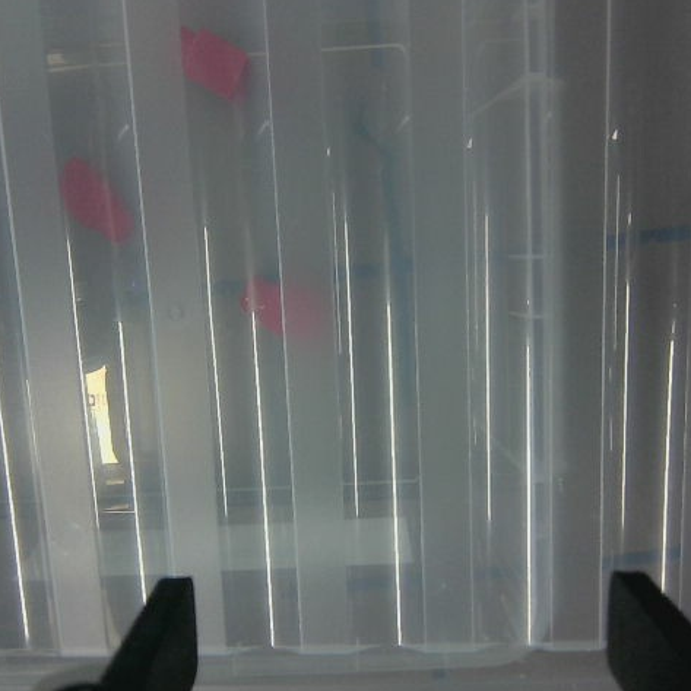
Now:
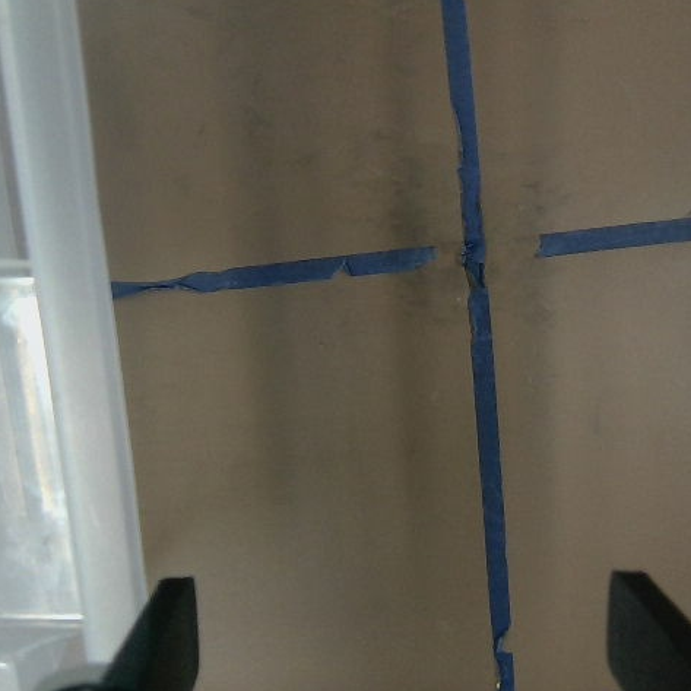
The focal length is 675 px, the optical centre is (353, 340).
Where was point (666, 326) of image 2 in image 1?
out of view
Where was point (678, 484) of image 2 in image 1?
out of view
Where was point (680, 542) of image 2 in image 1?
out of view
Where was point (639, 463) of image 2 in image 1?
out of view
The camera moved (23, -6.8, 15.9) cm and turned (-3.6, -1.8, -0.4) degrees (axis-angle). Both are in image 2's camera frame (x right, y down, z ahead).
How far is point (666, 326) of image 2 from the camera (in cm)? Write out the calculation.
In image 1: out of view, so can't triangulate
Depth ≈ 30.8 cm
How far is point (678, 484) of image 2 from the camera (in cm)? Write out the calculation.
In image 1: out of view, so can't triangulate
Depth ≈ 32.4 cm
